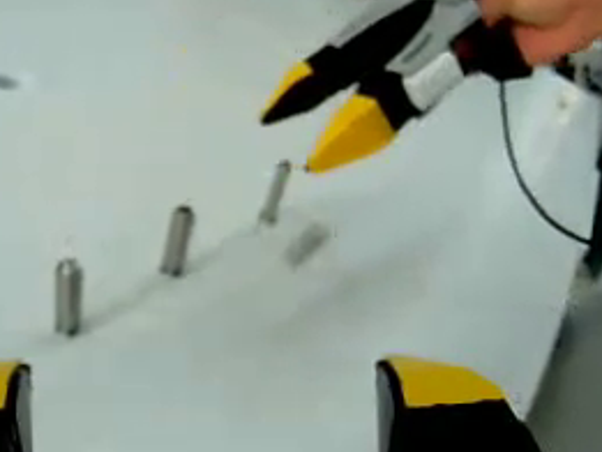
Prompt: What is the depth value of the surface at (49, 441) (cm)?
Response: 21.5

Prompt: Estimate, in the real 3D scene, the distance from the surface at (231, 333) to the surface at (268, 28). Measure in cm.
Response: 72.0

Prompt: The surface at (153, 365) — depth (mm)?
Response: 276

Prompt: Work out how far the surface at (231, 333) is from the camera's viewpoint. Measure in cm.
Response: 31.6

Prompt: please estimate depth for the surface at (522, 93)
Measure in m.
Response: 1.098

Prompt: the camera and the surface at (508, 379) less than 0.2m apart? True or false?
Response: false

